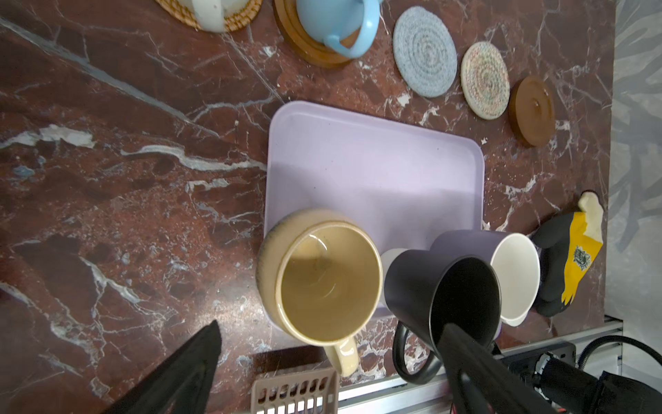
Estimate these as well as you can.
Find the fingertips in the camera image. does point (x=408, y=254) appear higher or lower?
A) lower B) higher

B

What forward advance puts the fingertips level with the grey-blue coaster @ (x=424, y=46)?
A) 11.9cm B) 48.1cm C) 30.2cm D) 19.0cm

C

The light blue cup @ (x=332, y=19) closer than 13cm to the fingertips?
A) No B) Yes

A

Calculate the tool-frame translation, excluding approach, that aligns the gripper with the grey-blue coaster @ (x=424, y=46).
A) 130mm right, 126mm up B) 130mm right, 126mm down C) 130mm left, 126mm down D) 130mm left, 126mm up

A

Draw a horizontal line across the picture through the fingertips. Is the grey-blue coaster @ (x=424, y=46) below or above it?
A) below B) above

B

